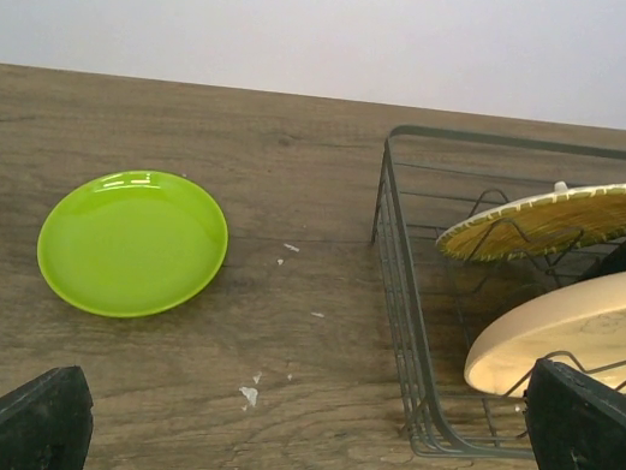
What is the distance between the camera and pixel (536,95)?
60.2 cm.
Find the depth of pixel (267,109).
55.2 cm.
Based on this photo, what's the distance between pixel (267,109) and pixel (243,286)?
24.5 cm.
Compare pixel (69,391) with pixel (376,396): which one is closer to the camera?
Pixel (69,391).
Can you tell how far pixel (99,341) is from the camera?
34.9 cm.
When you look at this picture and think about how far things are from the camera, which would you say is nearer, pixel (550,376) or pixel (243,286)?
Pixel (550,376).
